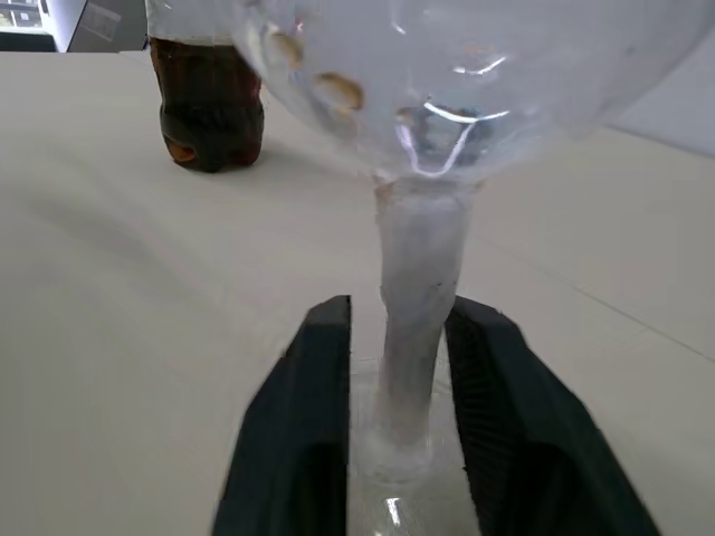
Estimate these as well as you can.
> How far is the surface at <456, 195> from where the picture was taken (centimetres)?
around 7 cm
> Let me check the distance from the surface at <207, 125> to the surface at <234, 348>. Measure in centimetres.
around 17 cm
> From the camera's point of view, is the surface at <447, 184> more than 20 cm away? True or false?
false
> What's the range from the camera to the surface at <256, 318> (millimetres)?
around 182 mm
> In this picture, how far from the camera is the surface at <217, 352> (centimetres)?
around 16 cm
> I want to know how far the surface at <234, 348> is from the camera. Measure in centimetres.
around 17 cm
